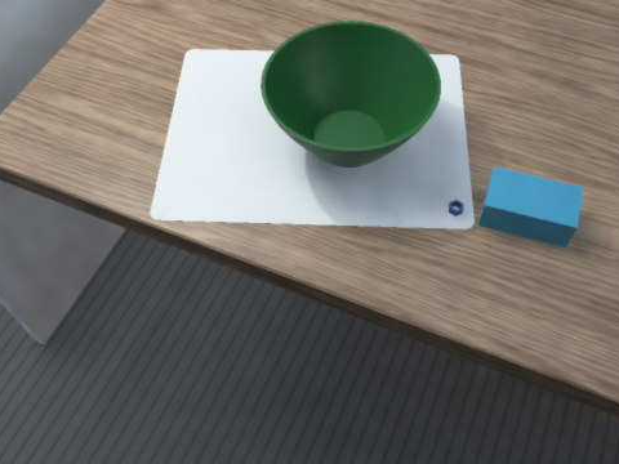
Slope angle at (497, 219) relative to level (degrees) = 90
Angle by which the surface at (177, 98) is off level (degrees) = 1
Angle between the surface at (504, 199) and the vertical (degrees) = 90
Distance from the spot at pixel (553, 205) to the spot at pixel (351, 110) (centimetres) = 23
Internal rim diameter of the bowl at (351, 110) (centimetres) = 16
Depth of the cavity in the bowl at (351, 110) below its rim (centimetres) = 8
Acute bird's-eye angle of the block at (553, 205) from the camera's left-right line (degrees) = 18
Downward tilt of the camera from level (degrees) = 57
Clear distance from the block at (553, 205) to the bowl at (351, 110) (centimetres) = 8
